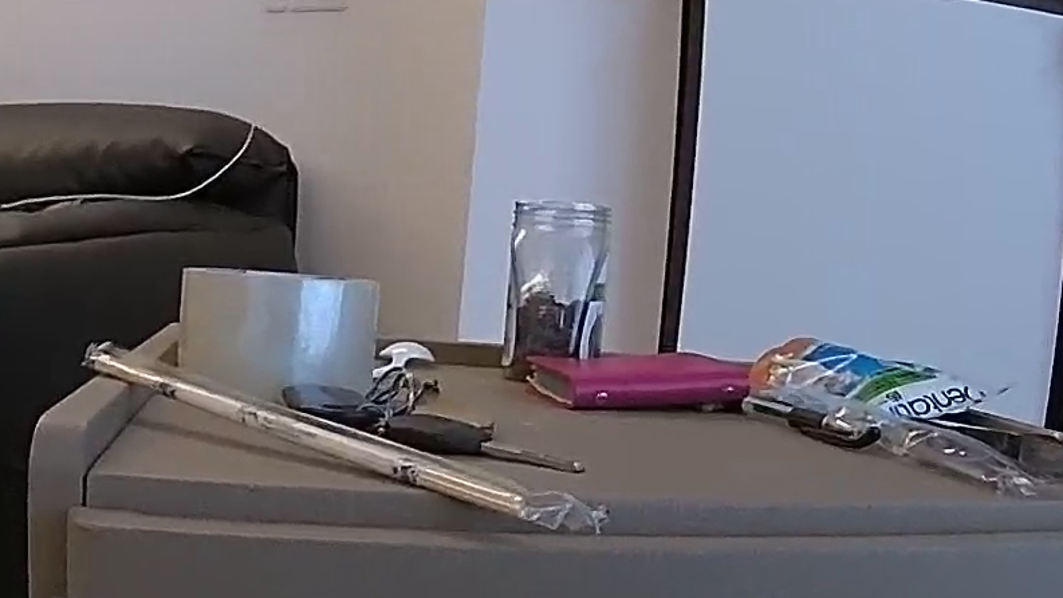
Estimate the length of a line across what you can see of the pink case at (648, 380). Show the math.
Actual size ≈ 11.8 cm
Opposite edges: (530, 383), (748, 379)
Size in the image = √((748 − 530)² + (383 − 379)²) = 218 px
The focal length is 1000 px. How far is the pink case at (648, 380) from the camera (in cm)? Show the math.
Depth = focal length × actual size ÷ size in the image = 1000 × 11.8 ÷ 218 = 54.1 cm
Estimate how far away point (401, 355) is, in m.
0.618
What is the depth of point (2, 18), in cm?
200.6
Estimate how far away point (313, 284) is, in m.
0.446
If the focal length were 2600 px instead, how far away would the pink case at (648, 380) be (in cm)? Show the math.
Depth = focal length × actual size ÷ size in the image = 2600 × 11.8 ÷ 218 = 140.7 cm
